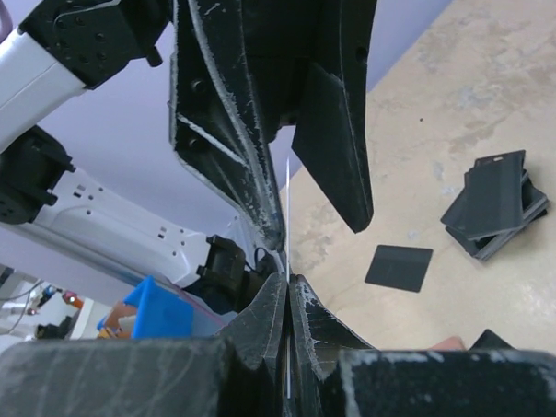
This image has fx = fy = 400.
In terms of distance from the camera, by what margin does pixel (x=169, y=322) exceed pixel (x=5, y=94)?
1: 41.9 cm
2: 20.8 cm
1
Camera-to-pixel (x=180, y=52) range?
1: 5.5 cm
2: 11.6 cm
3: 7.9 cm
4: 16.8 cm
4
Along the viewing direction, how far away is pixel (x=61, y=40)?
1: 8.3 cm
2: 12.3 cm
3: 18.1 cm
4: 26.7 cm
4
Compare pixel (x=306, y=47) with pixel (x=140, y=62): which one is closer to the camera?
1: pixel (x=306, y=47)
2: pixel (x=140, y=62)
1
